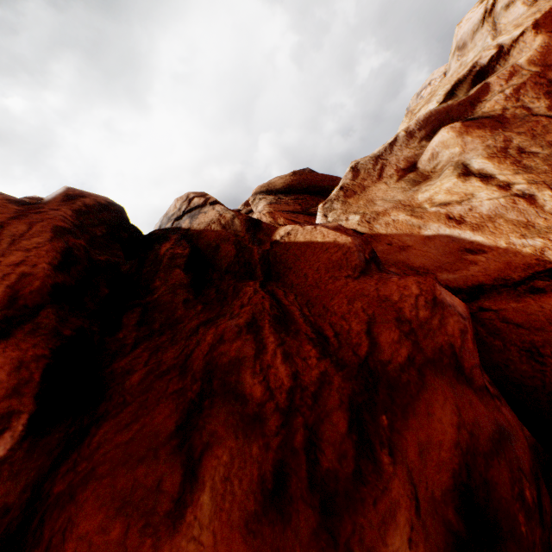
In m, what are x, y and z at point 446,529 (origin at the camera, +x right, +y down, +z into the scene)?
(1.58, 2.35, 2.56)

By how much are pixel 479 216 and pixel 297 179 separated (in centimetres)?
1126

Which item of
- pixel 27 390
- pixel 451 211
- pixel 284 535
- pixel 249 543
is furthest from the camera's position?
pixel 451 211

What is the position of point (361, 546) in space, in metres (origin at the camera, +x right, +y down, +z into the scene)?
(0.68, 2.14, 2.18)

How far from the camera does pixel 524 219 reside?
6.52 metres

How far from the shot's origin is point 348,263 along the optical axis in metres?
4.89

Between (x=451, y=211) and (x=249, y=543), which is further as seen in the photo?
(x=451, y=211)

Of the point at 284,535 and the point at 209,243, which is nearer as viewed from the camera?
the point at 284,535

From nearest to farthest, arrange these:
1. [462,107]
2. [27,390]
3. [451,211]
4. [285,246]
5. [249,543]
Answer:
1. [249,543]
2. [27,390]
3. [285,246]
4. [451,211]
5. [462,107]

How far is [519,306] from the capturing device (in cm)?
559

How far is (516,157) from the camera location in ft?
23.6

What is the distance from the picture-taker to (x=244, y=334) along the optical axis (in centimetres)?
334

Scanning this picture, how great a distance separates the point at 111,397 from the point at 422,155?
1009cm

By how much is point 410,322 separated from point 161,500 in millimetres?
3294

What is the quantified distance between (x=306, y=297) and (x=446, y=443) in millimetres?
2481

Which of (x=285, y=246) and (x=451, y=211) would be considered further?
(x=451, y=211)

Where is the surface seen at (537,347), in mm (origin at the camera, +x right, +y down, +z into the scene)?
(4816, 1309, 5078)

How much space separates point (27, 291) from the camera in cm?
300

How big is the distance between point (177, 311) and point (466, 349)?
13.7 feet

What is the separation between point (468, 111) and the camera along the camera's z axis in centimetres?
836

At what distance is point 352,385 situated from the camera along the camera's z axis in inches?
117

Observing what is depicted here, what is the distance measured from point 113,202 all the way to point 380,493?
712cm

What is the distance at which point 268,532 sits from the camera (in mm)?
2086
